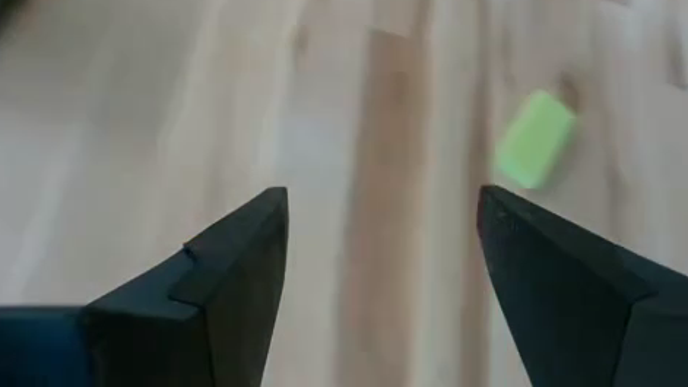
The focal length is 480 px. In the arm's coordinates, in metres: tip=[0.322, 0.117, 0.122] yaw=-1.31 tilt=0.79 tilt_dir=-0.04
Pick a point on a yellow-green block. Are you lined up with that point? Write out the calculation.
Yellow-green block: pixel (536, 138)
Where the gripper would land if lowered straight down: (288, 271)
Error right in the picture ~ 0.158 m
Error up in the picture ~ 0.088 m
Picture right, in the arm's axes = (cos(yaw), sin(yaw)) = (cos(-1.31), sin(-1.31)) = (0.258, -0.966)
Picture up, in the arm's axes = (-sin(yaw), cos(yaw)) = (0.966, 0.258)
Move = error right * picture right + error up * picture up = 0.158 * (0.258, -0.966) + 0.088 * (0.966, 0.258) = (0.126, -0.130) m
Target = tip + move = (0.322, 0.117) + (0.126, -0.130) = (0.448, -0.013) m
Length of the move = sqrt(0.126**2 + (-0.130)**2) = 0.181 m
Lined up (within 0.02 m)? 0.181 >= 0.02, so no
